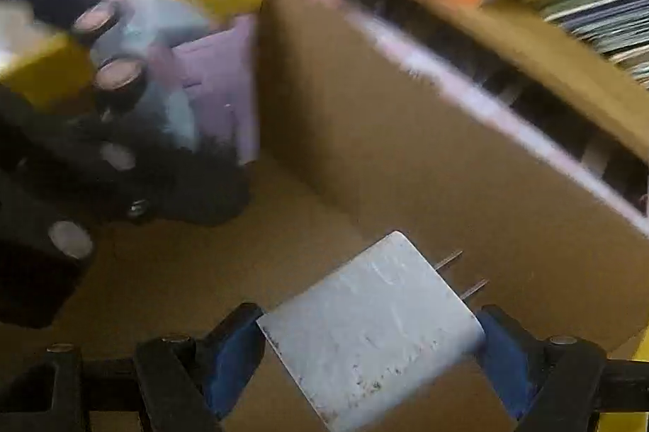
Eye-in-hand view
Hey, how wide's the white plug-in charger at (375, 333), in centimeters? Round it.
5 cm.
Which sits in front relative to the camera, the white plug-in charger at (375, 333) or the cardboard box at (454, 142)?
The white plug-in charger.
Give me the direct distance from the white plug-in charger at (375, 333) to the truck at (200, 72). Give it in centimeters. Round it.
8 cm.
